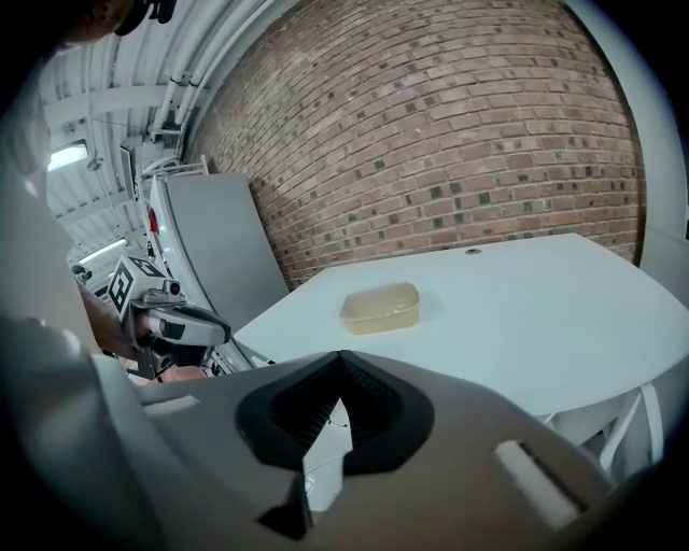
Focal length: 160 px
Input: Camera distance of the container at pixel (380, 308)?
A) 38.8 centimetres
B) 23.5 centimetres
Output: A) 38.8 centimetres
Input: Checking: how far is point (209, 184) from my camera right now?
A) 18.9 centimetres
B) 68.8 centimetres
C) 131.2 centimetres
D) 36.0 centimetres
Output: B) 68.8 centimetres
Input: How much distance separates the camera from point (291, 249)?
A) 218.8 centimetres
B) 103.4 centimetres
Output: B) 103.4 centimetres
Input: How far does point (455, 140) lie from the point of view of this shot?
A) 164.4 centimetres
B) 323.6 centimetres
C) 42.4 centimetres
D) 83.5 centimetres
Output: C) 42.4 centimetres
